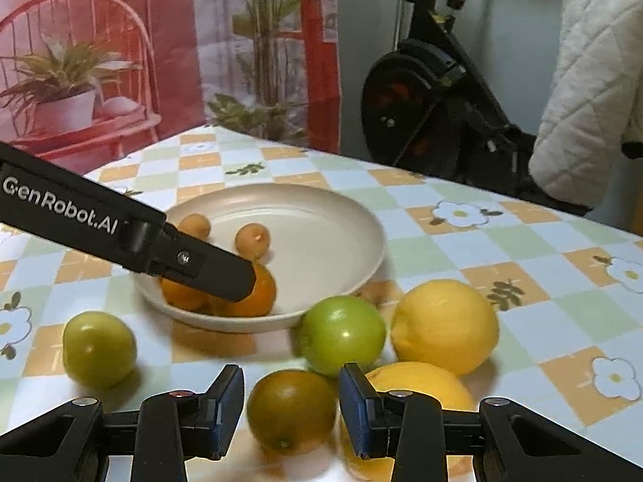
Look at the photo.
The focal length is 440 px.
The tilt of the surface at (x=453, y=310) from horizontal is 15 deg.
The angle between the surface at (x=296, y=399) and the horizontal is 18 deg.
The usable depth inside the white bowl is 2.1cm.
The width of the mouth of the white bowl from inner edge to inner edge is 18.7cm.
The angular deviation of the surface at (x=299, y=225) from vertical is 85 deg.
